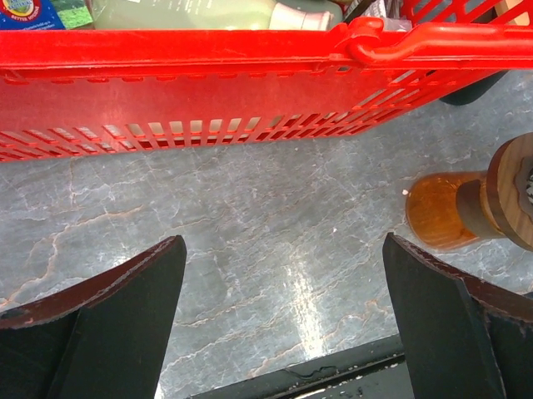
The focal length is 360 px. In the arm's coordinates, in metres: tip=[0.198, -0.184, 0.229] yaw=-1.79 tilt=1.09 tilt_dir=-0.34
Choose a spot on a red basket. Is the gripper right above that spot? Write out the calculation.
Red basket: pixel (43, 95)
Going straight down, the gripper lands at: (233, 260)
Gap right in the picture ≈ -0.116 m
Gap up in the picture ≈ 0.078 m
Picture right, in the arm's axes = (cos(yaw), sin(yaw)) = (cos(-1.79), sin(-1.79)) = (-0.217, -0.976)
Picture up, in the arm's axes = (-sin(yaw), cos(yaw)) = (0.976, -0.217)
Move = gap right × picture right + gap up × picture up = -0.116 × (-0.217, -0.976) + 0.078 × (0.976, -0.217) = (0.101, 0.096) m
Target = tip + move = (0.198, -0.184) + (0.101, 0.096) = (0.299, -0.088) m
Length of the move = √(0.101² + 0.096²) = 0.139 m
Lined up (within 0.02 m)? 0.139 ≥ 0.02, so no
